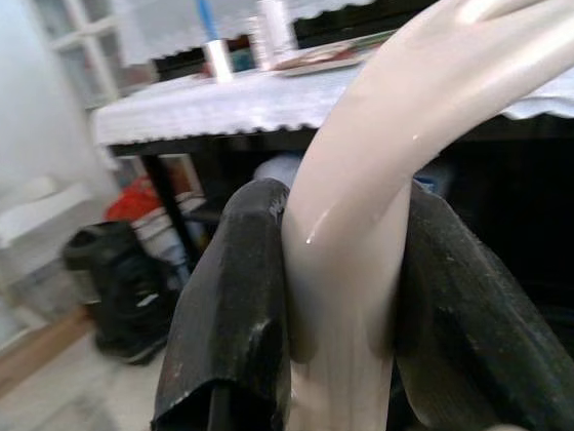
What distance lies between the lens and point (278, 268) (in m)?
0.067

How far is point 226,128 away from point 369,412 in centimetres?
89.6

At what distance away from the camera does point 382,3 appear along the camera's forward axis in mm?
904

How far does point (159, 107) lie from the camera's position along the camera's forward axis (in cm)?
103.9

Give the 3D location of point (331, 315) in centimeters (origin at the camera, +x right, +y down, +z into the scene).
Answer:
(0.7, 1.6, 7.0)

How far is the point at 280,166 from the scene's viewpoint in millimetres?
936

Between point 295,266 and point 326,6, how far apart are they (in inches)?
40.14

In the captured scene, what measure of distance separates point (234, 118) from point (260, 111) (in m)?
0.078

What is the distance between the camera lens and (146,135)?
1109 millimetres

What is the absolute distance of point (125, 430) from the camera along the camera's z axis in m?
1.062

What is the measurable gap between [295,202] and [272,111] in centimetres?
80.9

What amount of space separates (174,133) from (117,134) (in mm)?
258

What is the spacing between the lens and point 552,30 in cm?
7.2

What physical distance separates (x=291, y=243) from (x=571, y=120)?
661 millimetres

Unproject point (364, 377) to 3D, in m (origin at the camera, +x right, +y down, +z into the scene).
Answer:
(0.015, 0.030, 0.079)

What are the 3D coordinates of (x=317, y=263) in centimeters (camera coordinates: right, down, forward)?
(0.5, 0.7, 6.5)

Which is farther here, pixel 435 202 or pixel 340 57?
pixel 340 57

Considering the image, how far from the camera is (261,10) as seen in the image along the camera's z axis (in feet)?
2.886

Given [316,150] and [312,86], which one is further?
[312,86]

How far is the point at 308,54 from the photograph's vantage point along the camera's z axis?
842 millimetres

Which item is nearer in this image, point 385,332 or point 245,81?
point 385,332
